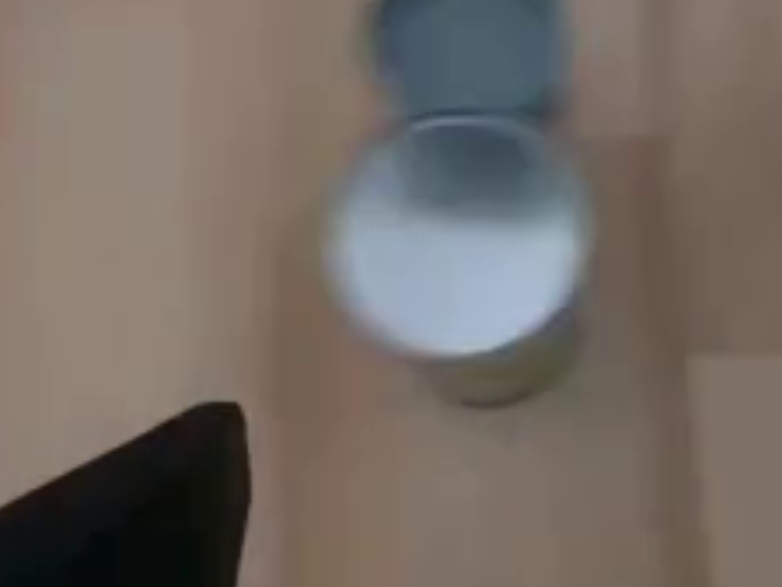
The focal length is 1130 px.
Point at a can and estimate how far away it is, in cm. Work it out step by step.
Position in the image: (459, 242)
Endpoints: (326, 260), (588, 260)
Size in pixels = 588 - 326 = 262 px
True size ≈ 6.8 cm
Distance = focal length × true size / size in pixels = 1130 × 6.8 / 262 = 29.3 cm
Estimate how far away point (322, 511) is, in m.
0.372
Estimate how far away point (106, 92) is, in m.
0.411
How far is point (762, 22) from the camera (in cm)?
40.6
